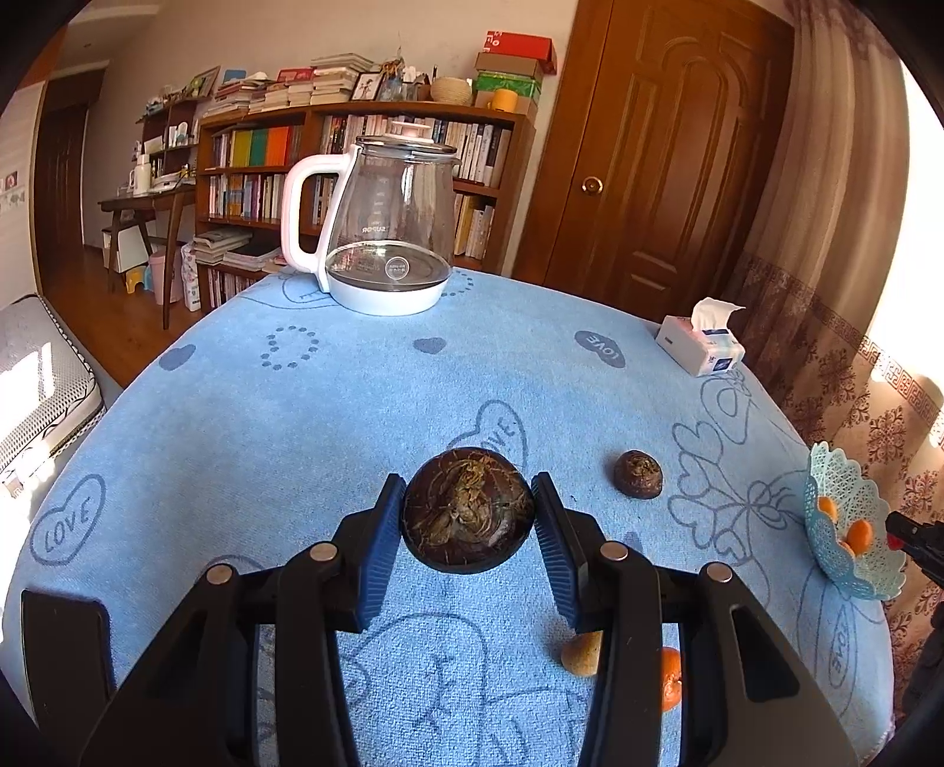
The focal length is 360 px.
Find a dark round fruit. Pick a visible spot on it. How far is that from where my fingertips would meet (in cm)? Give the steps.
Where the fingertips would meet: pixel (468, 483), depth: about 13.1 cm
Dark round fruit: pixel (466, 515), depth: about 10.0 cm
Ahead = object depth - fingertip depth = 10.0 - 13.1 = -3.1 cm
Right of the fingertips: about 0.0 cm
Down from the fingertips: about 0.2 cm
Distance = sqrt(ahead^2 + right^2 + down^2) = sqrt((-3.1)^2 + 0.0^2 + 0.2^2) = 3.1 cm
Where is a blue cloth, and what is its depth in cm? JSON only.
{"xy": [270, 427], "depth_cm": 21.9}
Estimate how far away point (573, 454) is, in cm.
27.0
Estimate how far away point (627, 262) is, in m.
1.21
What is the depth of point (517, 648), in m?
0.15
